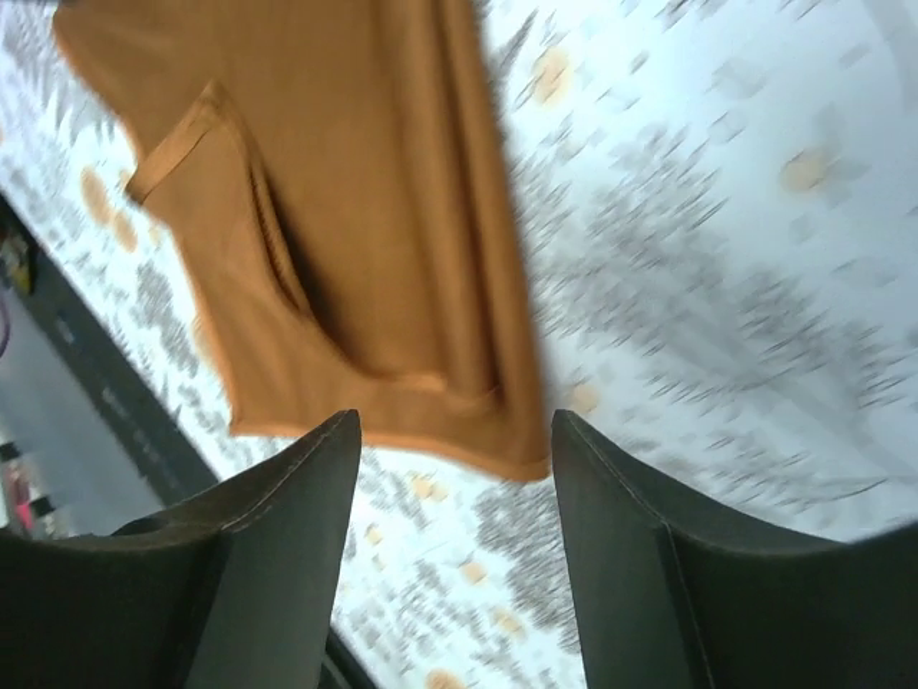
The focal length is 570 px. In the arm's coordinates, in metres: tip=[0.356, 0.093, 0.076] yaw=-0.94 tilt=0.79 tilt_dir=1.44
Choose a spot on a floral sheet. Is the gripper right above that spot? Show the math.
Floral sheet: pixel (712, 154)
Going straight down, the gripper lands at: (567, 351)
Error right in the picture ≈ 0.040 m
Error up in the picture ≈ 0.067 m
Picture right, in the arm's axes = (cos(yaw), sin(yaw)) = (cos(-0.94), sin(-0.94)) = (0.590, -0.808)
Picture up, in the arm's axes = (-sin(yaw), cos(yaw)) = (0.808, 0.590)
Move = error right × picture right + error up × picture up = 0.040 × (0.590, -0.808) + 0.067 × (0.808, 0.590) = (0.078, 0.007) m
New position = tip + move = (0.356, 0.093) + (0.078, 0.007) = (0.434, 0.100) m
Length of the move = √(0.078² + 0.007²) = 0.078 m
Lined up (within 0.02 m)? 0.078 ≥ 0.02, so no
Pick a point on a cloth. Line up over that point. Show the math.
Cloth: pixel (317, 142)
Going straight down, the gripper lands at: (567, 351)
Error right in the picture ≈ -0.119 m
Error up in the picture ≈ 0.069 m
Picture right, in the arm's axes = (cos(yaw), sin(yaw)) = (cos(-0.94), sin(-0.94)) = (0.590, -0.808)
Picture up, in the arm's axes = (-sin(yaw), cos(yaw)) = (0.808, 0.590)
Move = error right × picture right + error up × picture up = -0.119 × (0.590, -0.808) + 0.069 × (0.808, 0.590) = (-0.014, 0.137) m
New position = tip + move = (0.356, 0.093) + (-0.014, 0.137) = (0.342, 0.230) m
Length of the move = √((-0.014)² + 0.137²) = 0.138 m
Lined up before moving (within 0.02 m)? 0.138 ≥ 0.02, so no
